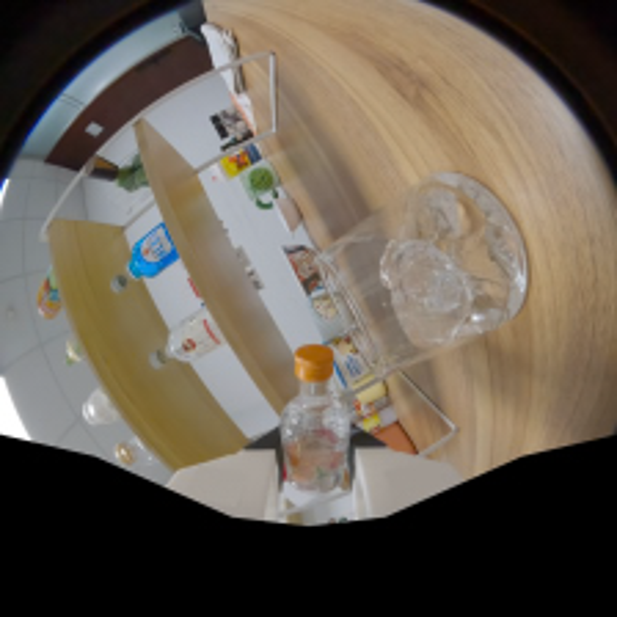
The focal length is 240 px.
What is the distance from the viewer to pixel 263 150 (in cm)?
52.1

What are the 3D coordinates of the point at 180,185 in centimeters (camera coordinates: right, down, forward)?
(-13.1, -12.7, 19.6)

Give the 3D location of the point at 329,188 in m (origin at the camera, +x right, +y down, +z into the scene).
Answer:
(0.025, -0.149, 0.268)

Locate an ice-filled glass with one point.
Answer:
[447, 268]

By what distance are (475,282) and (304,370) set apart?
0.251ft

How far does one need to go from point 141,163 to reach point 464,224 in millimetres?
254

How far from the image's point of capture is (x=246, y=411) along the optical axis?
7.039ft

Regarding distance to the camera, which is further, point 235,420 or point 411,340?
point 235,420

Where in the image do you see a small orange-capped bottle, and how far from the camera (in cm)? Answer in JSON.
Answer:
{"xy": [315, 428], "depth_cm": 9.8}

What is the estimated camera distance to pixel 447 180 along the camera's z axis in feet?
0.263

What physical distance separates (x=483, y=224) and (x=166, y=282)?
2302mm

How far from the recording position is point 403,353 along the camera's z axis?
94 millimetres

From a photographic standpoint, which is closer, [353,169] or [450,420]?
[353,169]

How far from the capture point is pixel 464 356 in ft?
0.529

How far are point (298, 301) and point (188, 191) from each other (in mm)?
1836

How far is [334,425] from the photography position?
0.327 feet

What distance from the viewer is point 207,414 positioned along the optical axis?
342 millimetres

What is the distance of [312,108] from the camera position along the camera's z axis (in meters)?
0.164

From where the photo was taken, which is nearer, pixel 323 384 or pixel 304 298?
pixel 323 384
